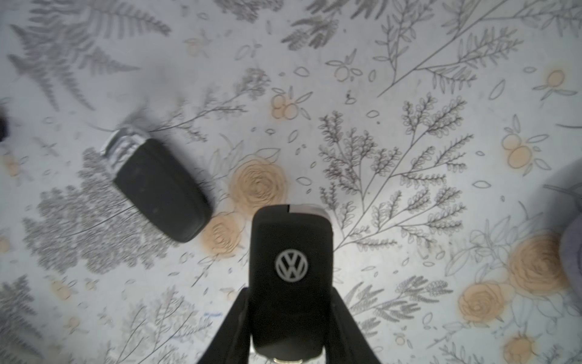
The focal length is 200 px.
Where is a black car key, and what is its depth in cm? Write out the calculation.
Location: (154, 181)
Endpoints: (111, 135), (200, 230)
Size in the image = √((200 − 111)² + (230 − 135)²) = 130 px
Physical size ≈ 8.4 cm
Depth = focal length × physical size ÷ size in the image = 200 × 8.4 ÷ 130 = 12.9 cm
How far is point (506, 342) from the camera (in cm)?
13.4
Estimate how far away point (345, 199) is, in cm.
13.3
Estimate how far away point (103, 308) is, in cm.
16.1
